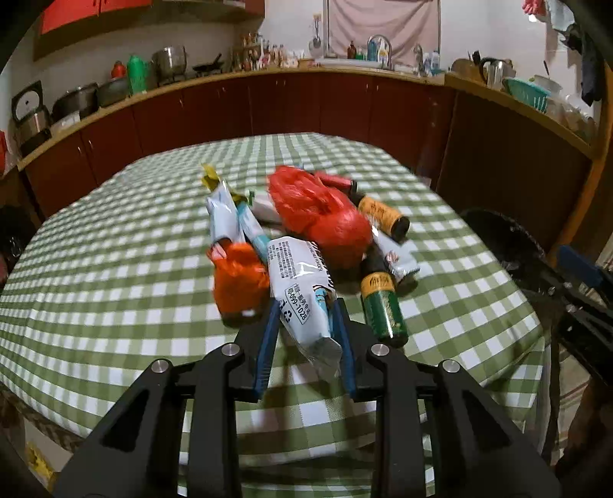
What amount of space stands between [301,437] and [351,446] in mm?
28

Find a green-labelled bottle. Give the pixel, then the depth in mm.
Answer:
[383,307], 144 mm

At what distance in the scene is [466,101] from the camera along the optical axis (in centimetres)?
42.9

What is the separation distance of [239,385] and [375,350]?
0.158ft

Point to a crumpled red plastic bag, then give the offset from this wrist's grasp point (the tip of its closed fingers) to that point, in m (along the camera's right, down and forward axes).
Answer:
(322, 210), offset (0.011, -0.062, 0.042)

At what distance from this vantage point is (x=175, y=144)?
1234 mm

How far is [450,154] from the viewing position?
0.550 metres

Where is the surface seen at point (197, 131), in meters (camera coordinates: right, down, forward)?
(-0.762, -0.806, 1.358)

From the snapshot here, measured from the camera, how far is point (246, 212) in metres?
0.230

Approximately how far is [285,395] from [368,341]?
7.1 cm

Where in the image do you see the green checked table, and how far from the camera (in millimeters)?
(114, 268), 195 millimeters

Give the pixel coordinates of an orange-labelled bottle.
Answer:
(383, 215)

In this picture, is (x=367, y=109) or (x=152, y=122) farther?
(x=367, y=109)

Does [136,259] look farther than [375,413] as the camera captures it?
Yes

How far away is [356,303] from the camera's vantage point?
6.69 inches

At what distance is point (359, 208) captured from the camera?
229 millimetres

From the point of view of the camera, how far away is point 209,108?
1374 mm

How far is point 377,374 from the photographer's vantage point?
0.068 m

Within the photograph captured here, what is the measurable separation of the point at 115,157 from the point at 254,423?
1384 millimetres

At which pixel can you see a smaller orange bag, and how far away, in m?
(240,279), 0.147 m

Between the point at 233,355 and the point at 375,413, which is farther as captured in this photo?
the point at 375,413

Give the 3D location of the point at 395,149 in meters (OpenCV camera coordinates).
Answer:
(0.672, -0.756, 1.609)
